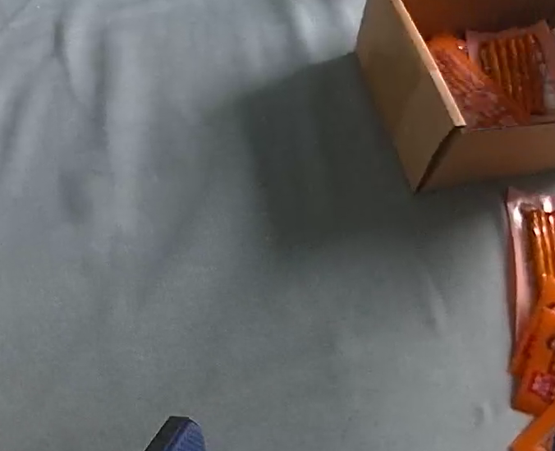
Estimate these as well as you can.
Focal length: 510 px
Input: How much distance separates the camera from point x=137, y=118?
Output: 333 mm.
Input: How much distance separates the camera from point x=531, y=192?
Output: 321 mm.
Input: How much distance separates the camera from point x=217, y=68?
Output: 353 mm.
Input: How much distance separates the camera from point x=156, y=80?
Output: 348 mm.
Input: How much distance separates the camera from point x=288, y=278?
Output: 291 mm.
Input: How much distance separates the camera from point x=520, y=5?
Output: 335 mm.
